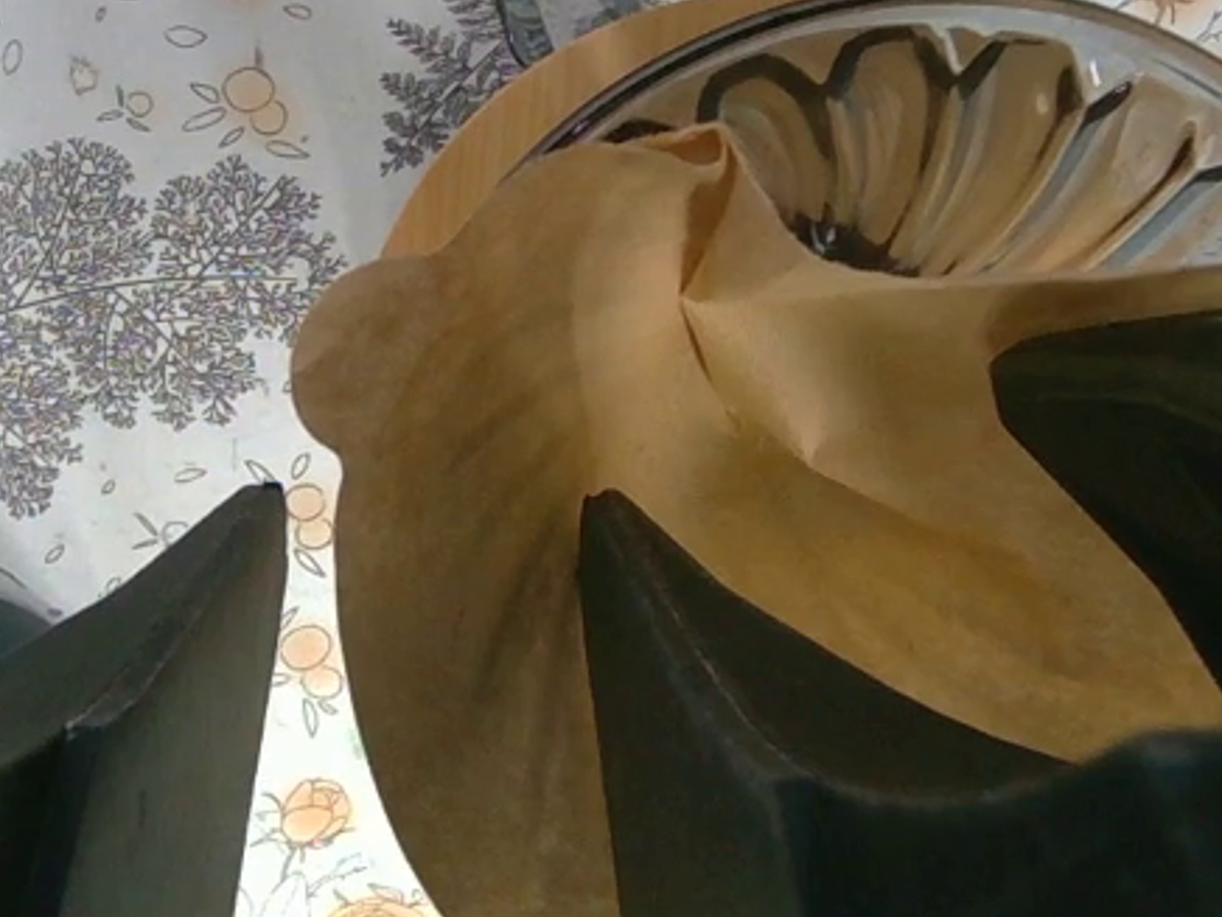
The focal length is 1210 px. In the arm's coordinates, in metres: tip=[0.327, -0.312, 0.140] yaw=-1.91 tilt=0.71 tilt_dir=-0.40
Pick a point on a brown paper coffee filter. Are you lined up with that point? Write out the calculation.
Brown paper coffee filter: at (632, 346)
Spot straight below the gripper: (434, 509)
Gap right in the picture ≈ 0.022 m
Gap up in the picture ≈ 0.023 m
Picture right, in the arm's axes = (cos(yaw), sin(yaw)) = (cos(-1.91), sin(-1.91)) = (-0.333, -0.943)
Picture up, in the arm's axes = (-sin(yaw), cos(yaw)) = (0.943, -0.333)
Move = gap right · picture right + gap up · picture up = 0.022 · (-0.333, -0.943) + 0.023 · (0.943, -0.333) = (0.014, -0.028) m
New position = tip + move = (0.327, -0.312) + (0.014, -0.028) = (0.341, -0.340) m
Distance to move = √(0.014² + (-0.028)²) = 0.031 m
Lined up (within 0.02 m)? 0.031 ≥ 0.02, so no
